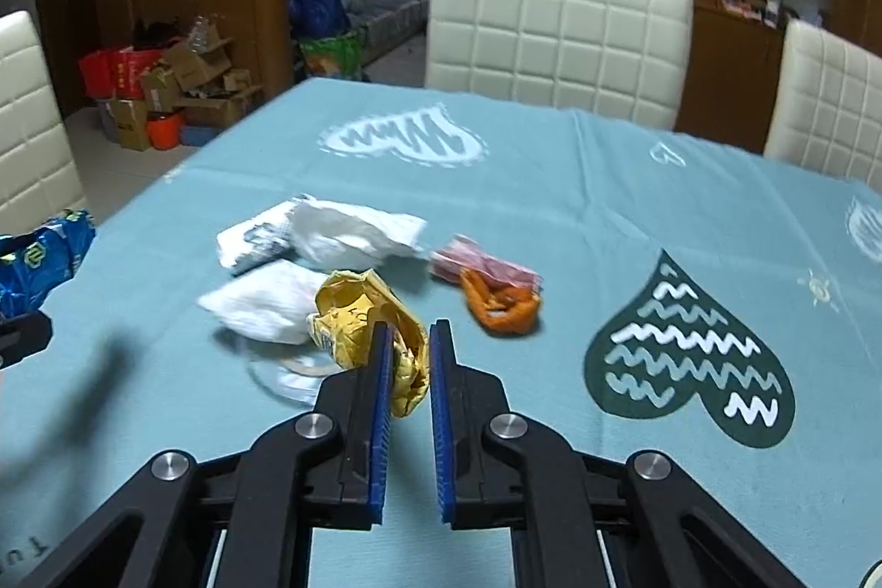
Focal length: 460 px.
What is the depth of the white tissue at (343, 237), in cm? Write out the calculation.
Real span: about 8.0 cm
Endpoints: (290, 229), (418, 249)
Apparent span = sqrt((418 - 290)^2 + (249 - 229)^2) = 130 px
Depth = focal length * real span / apparent span = 460 * 8.0 / 130 = 28.3 cm
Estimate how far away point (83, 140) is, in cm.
237.7
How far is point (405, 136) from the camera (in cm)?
47.2
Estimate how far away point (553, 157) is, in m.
0.441
